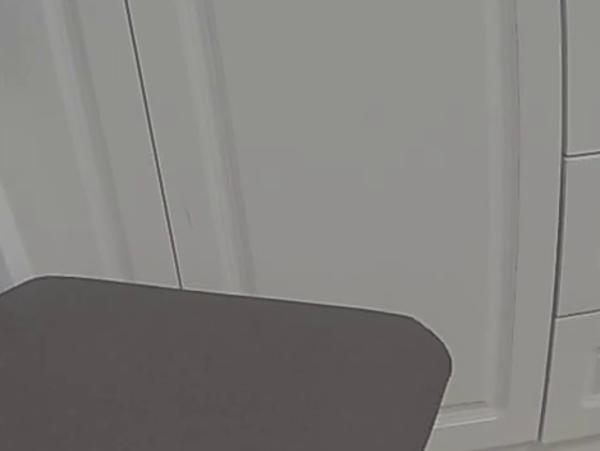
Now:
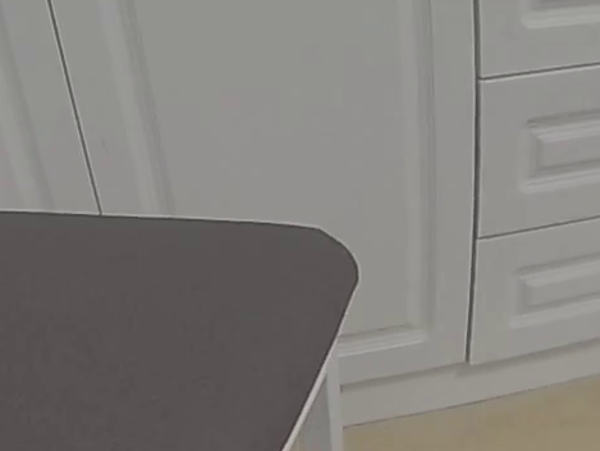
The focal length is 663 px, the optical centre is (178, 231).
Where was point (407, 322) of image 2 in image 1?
[482, 399]
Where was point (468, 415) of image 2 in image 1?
out of view
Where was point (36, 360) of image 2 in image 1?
[128, 444]
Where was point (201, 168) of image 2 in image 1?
[283, 240]
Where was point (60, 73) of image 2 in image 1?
[147, 141]
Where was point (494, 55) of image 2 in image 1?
[580, 133]
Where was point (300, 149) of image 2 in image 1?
[383, 224]
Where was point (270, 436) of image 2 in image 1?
out of view
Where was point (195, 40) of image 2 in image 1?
[282, 113]
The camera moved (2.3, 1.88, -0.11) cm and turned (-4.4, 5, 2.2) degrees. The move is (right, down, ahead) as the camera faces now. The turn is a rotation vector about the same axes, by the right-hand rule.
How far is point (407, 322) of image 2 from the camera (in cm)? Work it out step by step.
Match in image 1: (482, 399)
Lens distortion: too large to triangulate
Depth: about 75.6 cm
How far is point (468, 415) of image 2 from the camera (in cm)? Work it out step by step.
Match in image 1: out of view, so can't triangulate
Depth: about 81.6 cm
